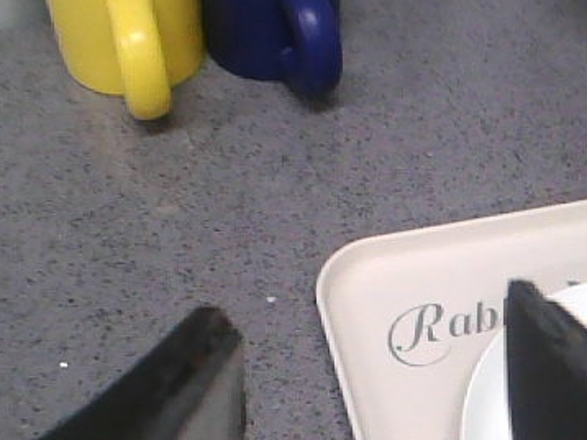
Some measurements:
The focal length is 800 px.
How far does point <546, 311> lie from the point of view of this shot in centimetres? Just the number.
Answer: 11
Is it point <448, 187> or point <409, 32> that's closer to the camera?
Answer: point <448, 187>
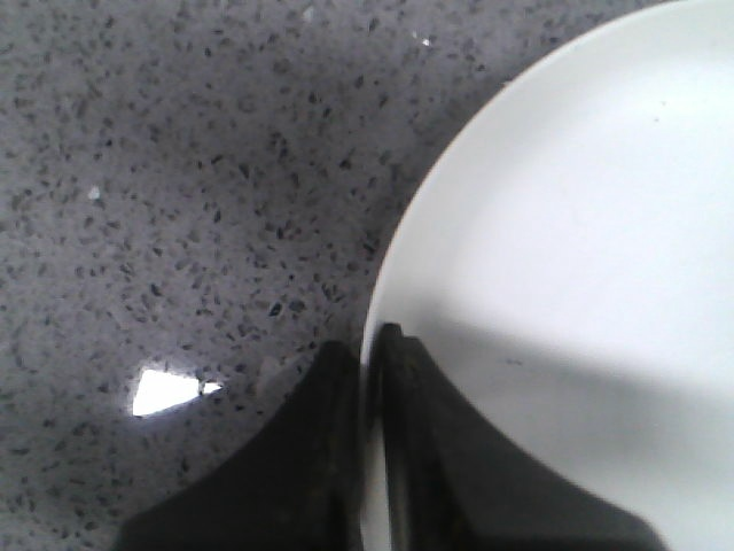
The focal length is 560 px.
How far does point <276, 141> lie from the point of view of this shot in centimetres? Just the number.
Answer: 13
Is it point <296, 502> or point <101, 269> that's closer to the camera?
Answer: point <296, 502>
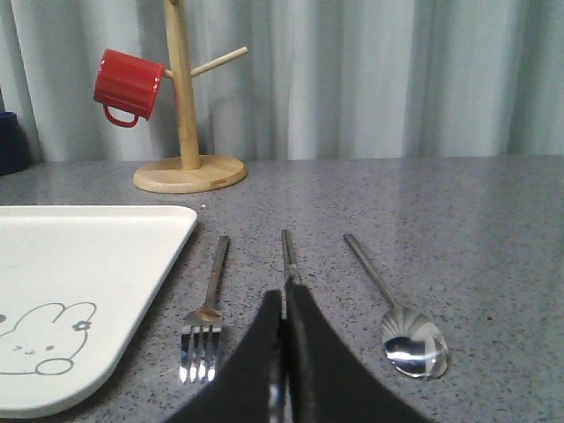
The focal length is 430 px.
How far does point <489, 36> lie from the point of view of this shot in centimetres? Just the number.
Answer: 60
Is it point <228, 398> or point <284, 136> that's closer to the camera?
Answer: point <228, 398>
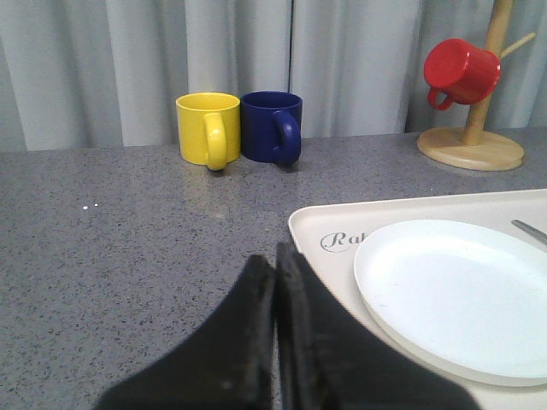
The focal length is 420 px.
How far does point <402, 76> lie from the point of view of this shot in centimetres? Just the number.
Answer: 66
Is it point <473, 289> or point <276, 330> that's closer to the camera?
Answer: point <276, 330>
